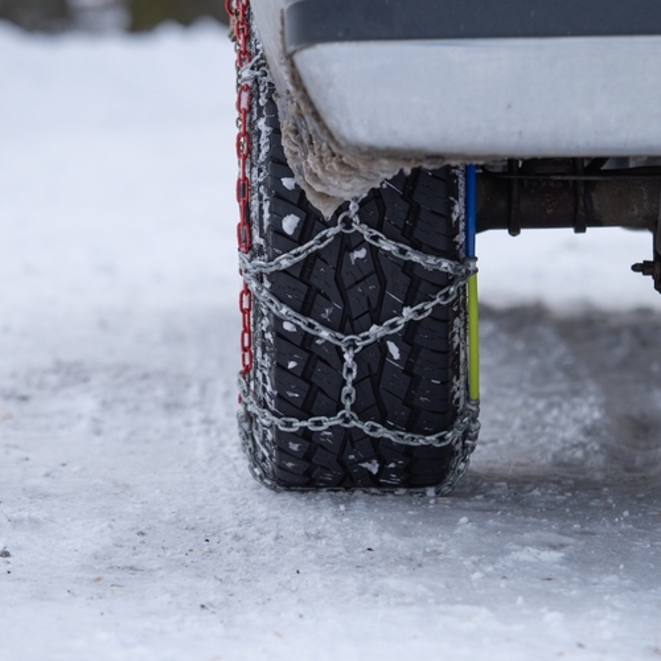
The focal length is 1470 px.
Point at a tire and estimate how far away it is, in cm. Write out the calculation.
Pixel: (354, 304)
Edge pixels: (267, 78), (370, 487)
Size in the image = sqrt((370 - 267)^2 + (487 - 78)^2) = 422 px
Physical size ≈ 47.0 cm
Distance = focal length * physical size / size in the image = 1470 * 47.0 / 422 = 163.7 cm
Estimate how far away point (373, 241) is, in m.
1.59
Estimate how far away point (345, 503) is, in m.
1.67
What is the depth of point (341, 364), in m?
1.64
